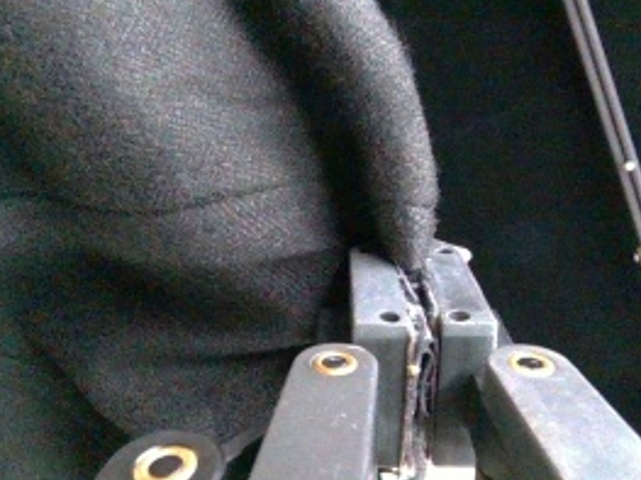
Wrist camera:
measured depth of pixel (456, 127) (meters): 1.240
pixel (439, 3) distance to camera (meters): 1.197
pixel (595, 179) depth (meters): 1.145
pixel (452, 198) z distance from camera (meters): 1.276
